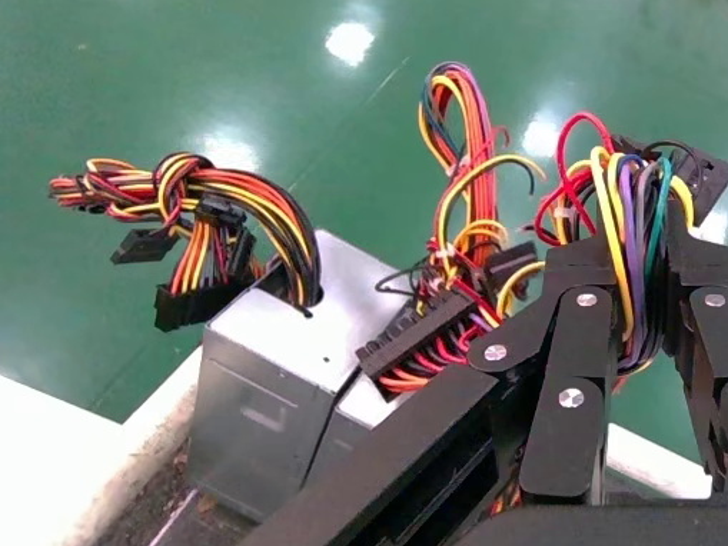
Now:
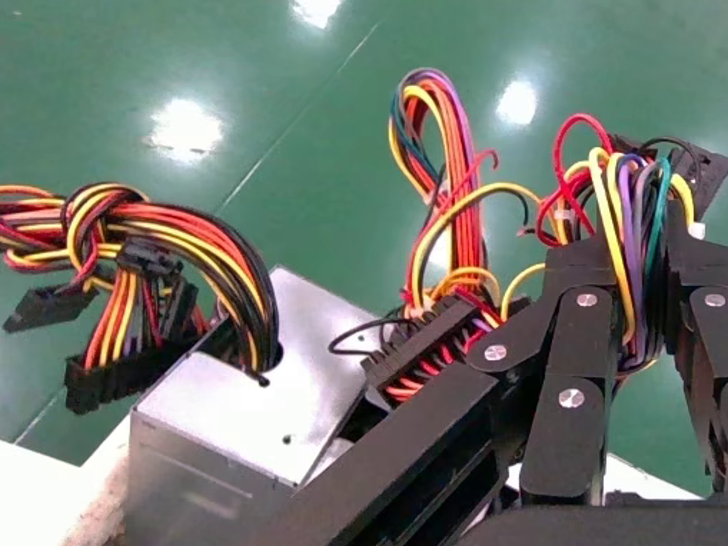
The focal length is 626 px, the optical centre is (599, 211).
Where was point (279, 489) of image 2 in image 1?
[320, 398]
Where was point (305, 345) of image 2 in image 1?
[341, 289]
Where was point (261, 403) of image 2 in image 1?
[305, 331]
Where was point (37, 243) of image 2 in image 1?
[134, 199]
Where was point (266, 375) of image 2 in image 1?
[310, 309]
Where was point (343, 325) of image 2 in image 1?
[374, 275]
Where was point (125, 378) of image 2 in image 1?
[200, 305]
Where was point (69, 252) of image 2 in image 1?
[159, 204]
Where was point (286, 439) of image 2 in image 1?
[326, 359]
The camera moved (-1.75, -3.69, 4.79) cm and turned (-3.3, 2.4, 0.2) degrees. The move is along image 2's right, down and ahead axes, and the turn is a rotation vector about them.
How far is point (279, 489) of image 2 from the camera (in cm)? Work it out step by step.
Match in image 1: (320, 398)
Lens distortion: small
Corrected for the turn = (320, 398) rotated by (3.3, -2.4, -0.2) degrees = (293, 364)
Parallax in y = 364 - 489 = -125 px
Pixels from centre = 364 - 211 = 153 px
Depth = (focal length * move down - pixels from centre * move ahead) / parallax = (626 * (-3.69) - 153 * 4.79) / (-125) = (-2309.94 - 732.87) / (-125) = -3042.81 / (-125) = 24.3 cm
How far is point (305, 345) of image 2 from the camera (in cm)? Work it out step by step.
Match in image 1: (341, 289)
Lens distortion: small
Corrected for the turn = (341, 289) rotated by (3.3, -2.4, -0.2) degrees = (312, 255)
Parallax in y = 255 - 345 = -90 px
Pixels from centre = 255 - 211 = 44 px
Depth = (focal length * move down - pixels from centre * move ahead) / parallax = (626 * (-3.69) - 44 * 4.79) / (-90) = (-2309.94 - 210.76) / (-90) = -2520.7 / (-90) = 28.0 cm
